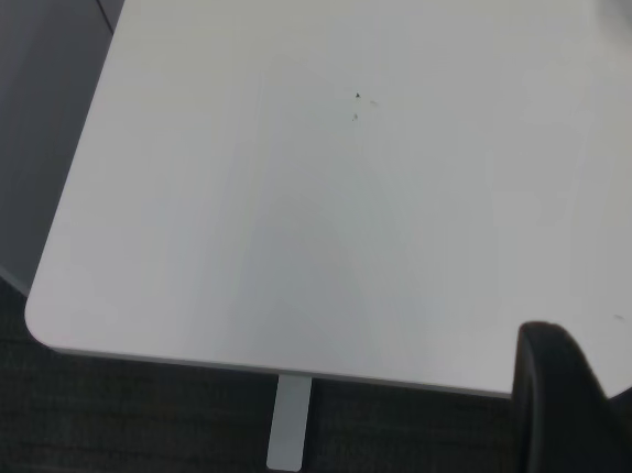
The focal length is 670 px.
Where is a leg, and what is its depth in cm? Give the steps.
Pixel: (284, 455)
Opposite edges: (272, 421), (305, 425)
Size in the image = sqrt((305 - 272)^2 + (425 - 421)^2) = 33 px
Actual size: about 6.1 cm
Distance from the camera = focal length * actual size / size in the image = 670 * 6.1 / 33 = 123.8 cm
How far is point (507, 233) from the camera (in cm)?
51.1
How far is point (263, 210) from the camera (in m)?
0.520
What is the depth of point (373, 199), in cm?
52.3
